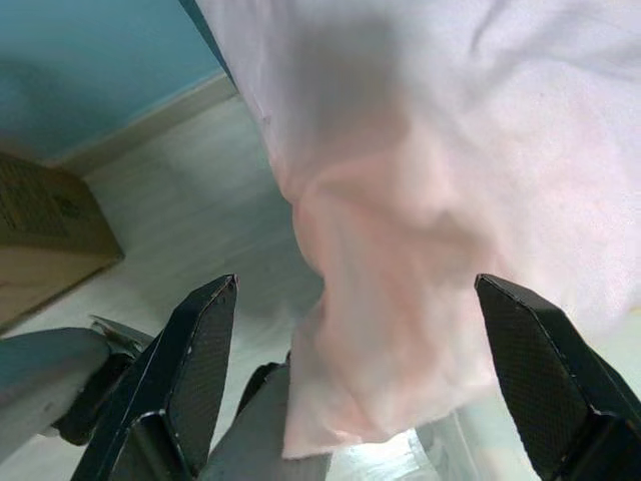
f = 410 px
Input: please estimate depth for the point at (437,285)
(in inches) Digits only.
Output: 4.7
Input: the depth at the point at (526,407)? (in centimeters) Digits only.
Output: 8.6
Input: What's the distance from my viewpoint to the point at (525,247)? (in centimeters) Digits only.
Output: 12.4
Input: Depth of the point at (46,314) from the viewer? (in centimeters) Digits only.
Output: 76.2
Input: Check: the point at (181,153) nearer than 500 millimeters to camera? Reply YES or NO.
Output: NO.
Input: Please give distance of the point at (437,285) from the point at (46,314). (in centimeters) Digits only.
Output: 85.9
